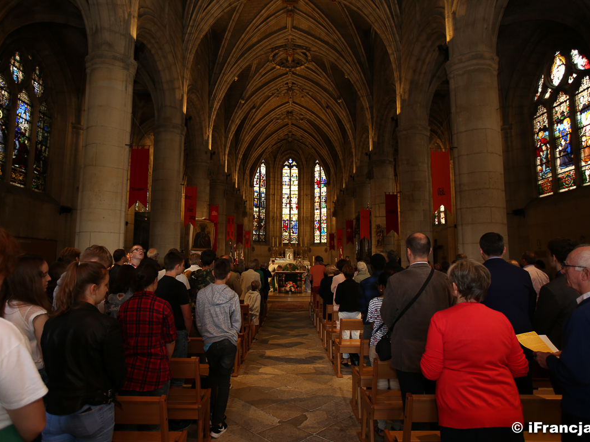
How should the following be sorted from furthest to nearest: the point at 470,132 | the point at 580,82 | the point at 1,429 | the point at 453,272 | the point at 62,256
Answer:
1. the point at 580,82
2. the point at 470,132
3. the point at 62,256
4. the point at 453,272
5. the point at 1,429

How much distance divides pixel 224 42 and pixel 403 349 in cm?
1904

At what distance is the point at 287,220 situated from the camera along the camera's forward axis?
3628 cm

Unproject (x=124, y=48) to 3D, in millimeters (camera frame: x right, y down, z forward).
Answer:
(-3683, -3721, 8140)

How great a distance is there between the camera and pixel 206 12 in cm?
1407

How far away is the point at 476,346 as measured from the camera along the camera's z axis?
1.91 metres

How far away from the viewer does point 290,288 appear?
62.1ft

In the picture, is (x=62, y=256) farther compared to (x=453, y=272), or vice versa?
(x=62, y=256)

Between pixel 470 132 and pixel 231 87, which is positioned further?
pixel 231 87

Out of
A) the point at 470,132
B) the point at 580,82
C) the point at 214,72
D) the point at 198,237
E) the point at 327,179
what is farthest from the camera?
the point at 327,179

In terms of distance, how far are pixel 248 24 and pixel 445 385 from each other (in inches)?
786

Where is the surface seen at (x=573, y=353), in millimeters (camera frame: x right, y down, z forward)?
(1249, 597, 1754)

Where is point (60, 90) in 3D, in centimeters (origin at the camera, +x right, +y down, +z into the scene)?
(-823, -457, 1320)

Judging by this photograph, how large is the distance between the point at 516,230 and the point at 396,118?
570cm

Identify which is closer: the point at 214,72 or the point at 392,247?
the point at 392,247

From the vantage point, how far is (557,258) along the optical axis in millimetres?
3277

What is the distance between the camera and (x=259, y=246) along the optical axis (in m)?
35.0

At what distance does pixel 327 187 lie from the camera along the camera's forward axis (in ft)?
117

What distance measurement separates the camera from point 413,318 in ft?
8.80

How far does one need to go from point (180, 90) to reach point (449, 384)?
13.2 m

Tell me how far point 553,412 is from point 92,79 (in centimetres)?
887

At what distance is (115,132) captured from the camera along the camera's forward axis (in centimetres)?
763

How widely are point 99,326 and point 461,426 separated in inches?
75.6
